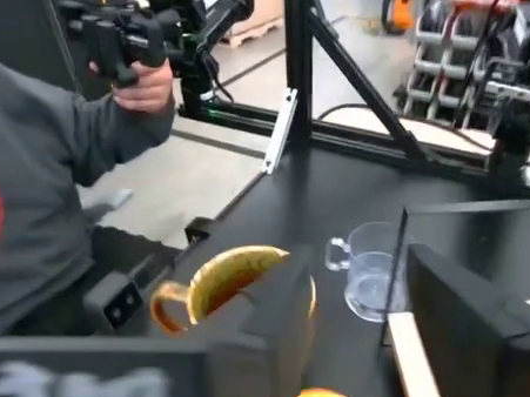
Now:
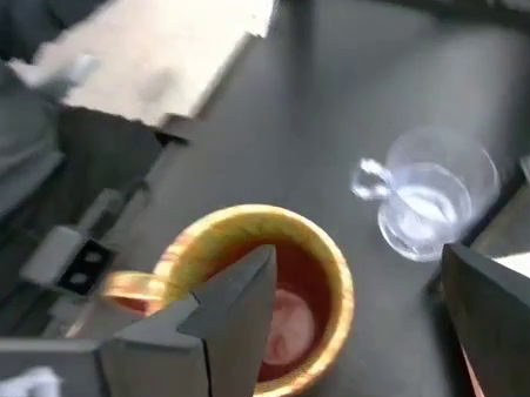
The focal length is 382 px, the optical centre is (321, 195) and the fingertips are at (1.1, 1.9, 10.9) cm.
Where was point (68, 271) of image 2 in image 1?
[112, 305]
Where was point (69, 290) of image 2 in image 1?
[109, 321]
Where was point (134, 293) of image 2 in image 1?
[176, 293]
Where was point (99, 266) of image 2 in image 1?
[130, 308]
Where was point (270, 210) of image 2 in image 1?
[269, 250]
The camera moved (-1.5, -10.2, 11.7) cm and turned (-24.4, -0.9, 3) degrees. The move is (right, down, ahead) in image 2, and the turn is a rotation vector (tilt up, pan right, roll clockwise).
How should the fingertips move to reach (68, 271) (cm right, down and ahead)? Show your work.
Match in image 1: (112, 305)
Lens distortion: small
Without the rotation = (112, 305) rotated by (24.4, 0.9, -3) degrees = (128, 149)
Parallax in y = 149 - 271 = -122 px
Pixels from centre = 149 - 195 = -46 px
Depth = (focal length · move down - pixels from centre · move ahead) / parallax = (382 · (-10.2) - (-46) · 11.7) / (-122) = (-3896.4 - (-538.2)) / (-122) = -3358.2 / (-122) = 27.5 cm
Right of the camera ≈ -18.4 cm
Down from the camera ≈ 5.6 cm
Offset = (right, down, depth) - fingertips = (-18.4, 5.6, 27.5) - (1.1, 1.9, 10.9) = (-19.5, 3.7, 16.6) cm
If I closed now, would that point be between the fingertips? no
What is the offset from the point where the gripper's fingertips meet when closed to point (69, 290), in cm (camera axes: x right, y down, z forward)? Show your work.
Match in image 1: (109, 321)
Lens distortion: small
Without the rotation = (109, 321) rotated by (24.4, 0.9, -3) degrees = (129, 164)
Parallax in y = 164 - 290 = -126 px
Pixels from centre = 164 - 195 = -31 px
Depth = (focal length · move down - pixels from centre · move ahead) / parallax = (382 · (-10.2) - (-31) · 11.7) / (-126) = (-3896.4 - (-362.7)) / (-126) = -3533.7 / (-126) = 28.0 cm
Right of the camera ≈ -18.7 cm
Down from the camera ≈ 7.1 cm
Offset = (right, down, depth) - fingertips = (-18.7, 7.1, 28.0) - (1.1, 1.9, 10.9) = (-19.8, 5.2, 17.1) cm
If I closed now, would that point be between the fingertips? no
